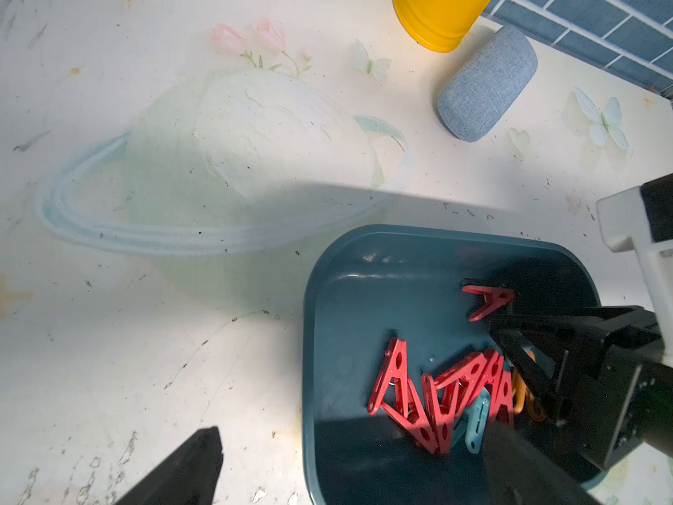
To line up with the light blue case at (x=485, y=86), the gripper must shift right.
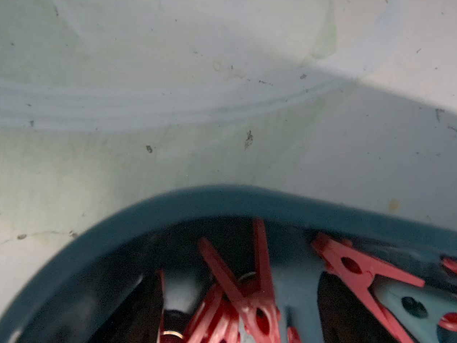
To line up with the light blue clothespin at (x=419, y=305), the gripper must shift right.
